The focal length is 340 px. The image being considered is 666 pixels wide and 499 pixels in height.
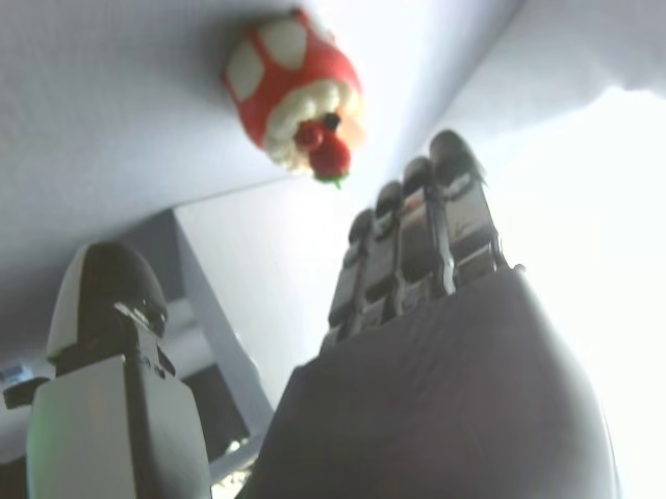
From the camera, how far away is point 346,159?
0.180 m

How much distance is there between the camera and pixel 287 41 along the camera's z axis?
0.513 ft

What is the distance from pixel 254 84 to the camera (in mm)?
160

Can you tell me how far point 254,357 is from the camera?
211 mm

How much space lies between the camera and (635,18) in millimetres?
196

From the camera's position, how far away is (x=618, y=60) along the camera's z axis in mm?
208

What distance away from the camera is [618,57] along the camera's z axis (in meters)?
0.207

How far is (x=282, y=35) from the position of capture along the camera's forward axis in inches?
6.19

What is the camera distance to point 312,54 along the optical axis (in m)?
0.156
